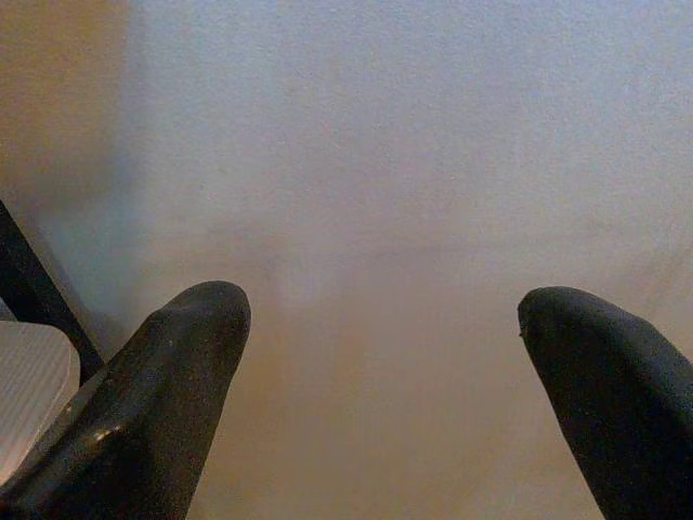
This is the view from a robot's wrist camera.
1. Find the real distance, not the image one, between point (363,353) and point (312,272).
They're about 9.5 cm apart.
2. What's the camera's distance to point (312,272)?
Maybe 31.0 cm.
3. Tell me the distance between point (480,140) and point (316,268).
Roughly 13.3 cm.
